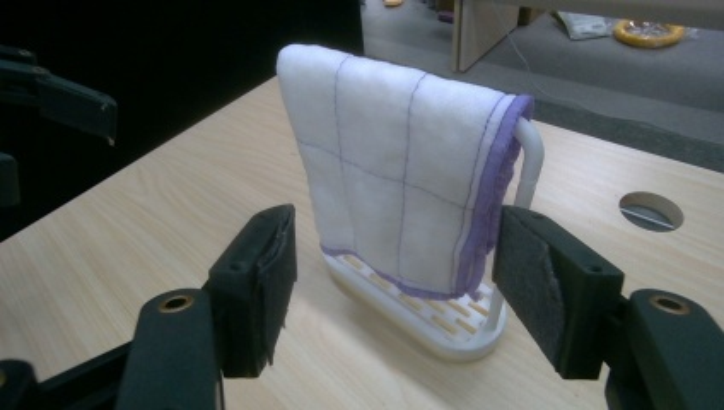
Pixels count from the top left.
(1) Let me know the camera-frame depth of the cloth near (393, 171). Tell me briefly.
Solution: Maybe 19.7 cm.
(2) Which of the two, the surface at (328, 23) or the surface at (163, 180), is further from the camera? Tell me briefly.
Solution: Looks like the surface at (328, 23).
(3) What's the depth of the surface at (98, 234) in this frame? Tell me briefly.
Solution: Approximately 41.9 cm.
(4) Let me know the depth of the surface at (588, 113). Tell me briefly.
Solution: 139.9 cm or so.
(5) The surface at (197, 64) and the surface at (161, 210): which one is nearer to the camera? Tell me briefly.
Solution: The surface at (161, 210), I think.
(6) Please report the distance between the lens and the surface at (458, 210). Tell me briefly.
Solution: It's 18.6 cm away.
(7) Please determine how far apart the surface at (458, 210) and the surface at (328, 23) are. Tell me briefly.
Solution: The distance is about 141.7 cm.
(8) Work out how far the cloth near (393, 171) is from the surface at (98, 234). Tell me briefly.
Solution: The distance is about 38.9 cm.
